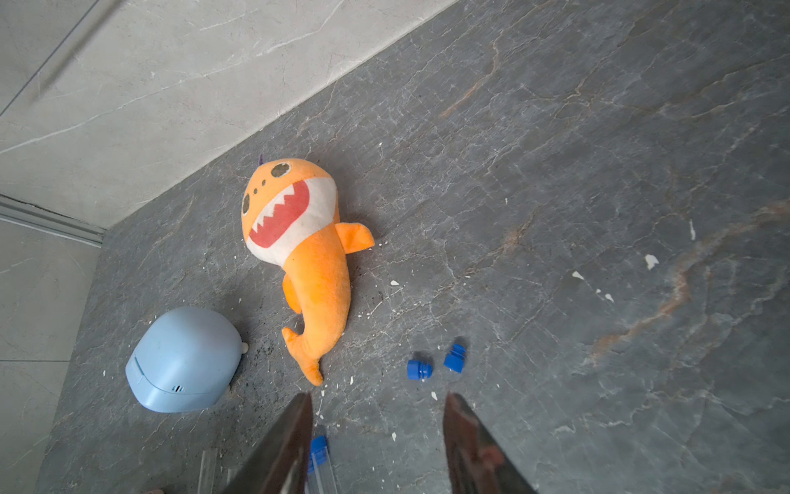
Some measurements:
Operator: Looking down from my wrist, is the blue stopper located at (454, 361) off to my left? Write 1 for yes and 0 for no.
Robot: 0
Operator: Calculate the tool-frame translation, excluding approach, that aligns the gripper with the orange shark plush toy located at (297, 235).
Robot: 83 millimetres left, 24 millimetres down
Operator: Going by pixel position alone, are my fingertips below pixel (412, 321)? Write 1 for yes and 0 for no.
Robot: 1
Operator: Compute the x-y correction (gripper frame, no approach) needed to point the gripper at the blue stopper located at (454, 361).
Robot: 62 millimetres right, 99 millimetres down
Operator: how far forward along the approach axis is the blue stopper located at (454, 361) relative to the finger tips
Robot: 109 millimetres
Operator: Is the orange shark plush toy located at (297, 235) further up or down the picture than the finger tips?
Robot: up
